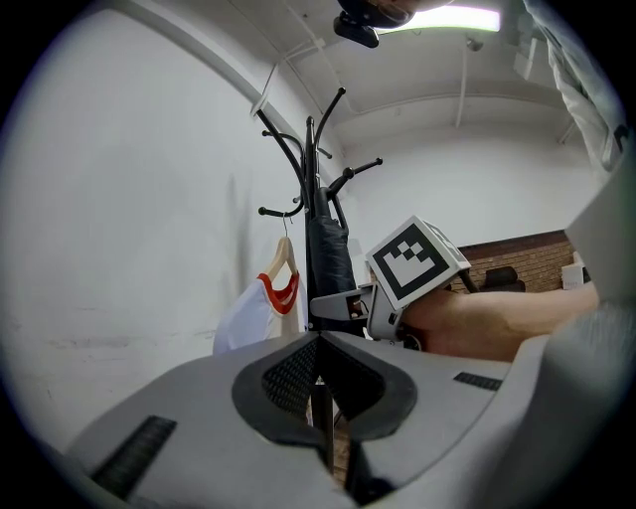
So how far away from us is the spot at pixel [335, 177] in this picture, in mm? The depth is 1543 mm.
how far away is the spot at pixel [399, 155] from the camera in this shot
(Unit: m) About 1.638 m from the camera.
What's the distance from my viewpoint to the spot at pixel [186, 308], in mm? The spot at pixel [186, 308] sits about 316 mm away.
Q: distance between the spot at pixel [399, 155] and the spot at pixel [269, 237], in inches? Roughly 80.4 in in a straight line.
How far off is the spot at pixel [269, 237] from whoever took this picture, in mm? That's 649 mm.
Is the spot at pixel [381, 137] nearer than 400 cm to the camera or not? Yes
